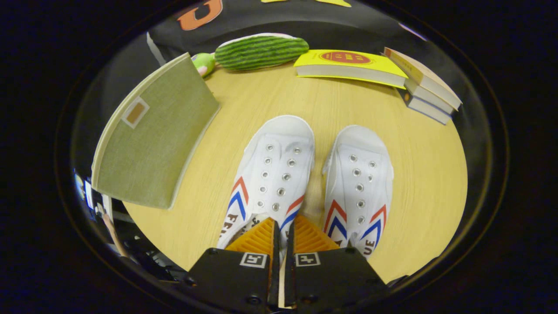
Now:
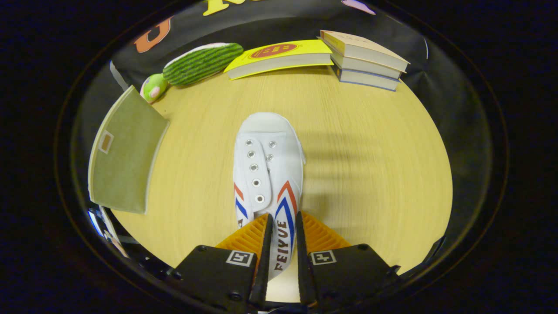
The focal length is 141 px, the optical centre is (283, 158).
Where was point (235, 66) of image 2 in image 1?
[306, 63]
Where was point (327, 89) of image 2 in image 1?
[395, 111]
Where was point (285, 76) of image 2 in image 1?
[357, 87]
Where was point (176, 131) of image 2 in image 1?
[230, 118]
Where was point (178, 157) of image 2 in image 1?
[234, 150]
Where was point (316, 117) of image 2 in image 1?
[391, 139]
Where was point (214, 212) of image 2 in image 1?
hidden
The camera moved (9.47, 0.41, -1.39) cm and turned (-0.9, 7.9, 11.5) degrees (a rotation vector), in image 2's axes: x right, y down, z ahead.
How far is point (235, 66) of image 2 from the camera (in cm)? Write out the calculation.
In image 1: (306, 63)
Lens distortion: too large to triangulate
Depth by eye ~ 27.5 cm
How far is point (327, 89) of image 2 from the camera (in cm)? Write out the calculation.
In image 1: (395, 111)
Lens distortion: too large to triangulate
Depth by eye ~ 26.1 cm
